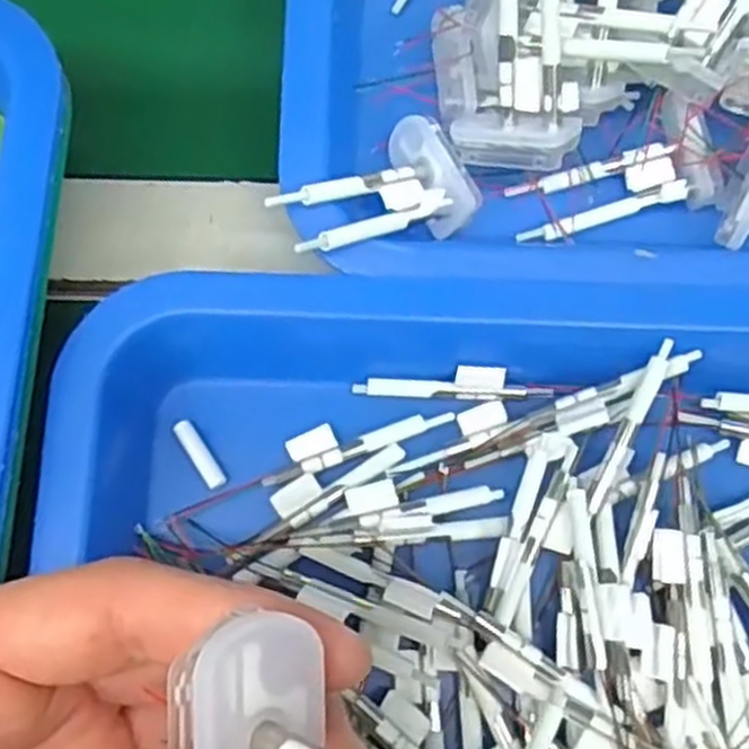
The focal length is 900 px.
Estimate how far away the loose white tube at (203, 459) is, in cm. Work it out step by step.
Edges: (178, 421), (220, 487)
Actual size ≈ 2.3 cm
Size in the image = √((220 − 178)² + (487 − 421)²) = 78 px
Distance from the camera = focal length × actual size ÷ size in the image = 900 × 2.3 ÷ 78 = 26.5 cm
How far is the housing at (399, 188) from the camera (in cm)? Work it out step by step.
Edges: (294, 251), (455, 156)
Actual size ≈ 5.5 cm
Size in the image = √((455 − 294)² + (251 − 156)²) = 187 px
Distance from the camera = focal length × actual size ÷ size in the image = 900 × 5.5 ÷ 187 = 26.5 cm
